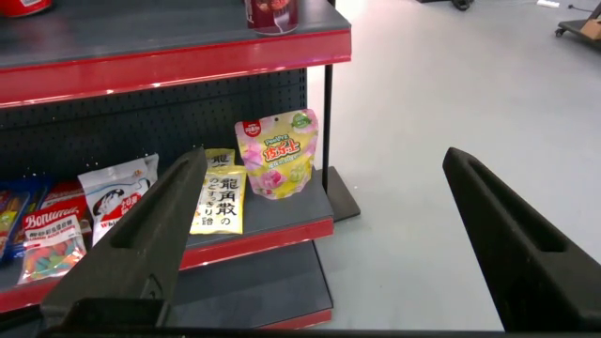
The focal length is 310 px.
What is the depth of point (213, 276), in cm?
102.0
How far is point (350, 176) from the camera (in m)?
1.52
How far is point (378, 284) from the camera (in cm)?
114.4
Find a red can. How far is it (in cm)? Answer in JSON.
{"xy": [272, 14], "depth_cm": 35.8}
